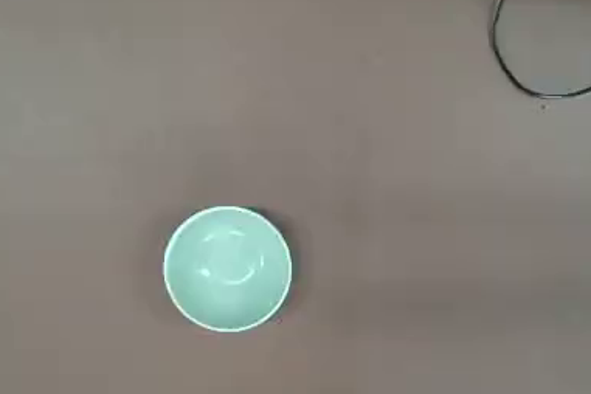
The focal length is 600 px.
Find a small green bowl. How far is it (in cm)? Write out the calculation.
Position in the image: (228, 262)
Edge pixels: (163, 269), (292, 269)
Span in pixels = 292 - 163 = 129 px
Physical span ~ 12.3 cm
Depth = focal length * physical span / span in pixels = 600 * 12.3 / 129 = 57.2 cm
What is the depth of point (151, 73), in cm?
57.9
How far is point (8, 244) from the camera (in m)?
0.61
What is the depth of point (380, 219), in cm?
61.7
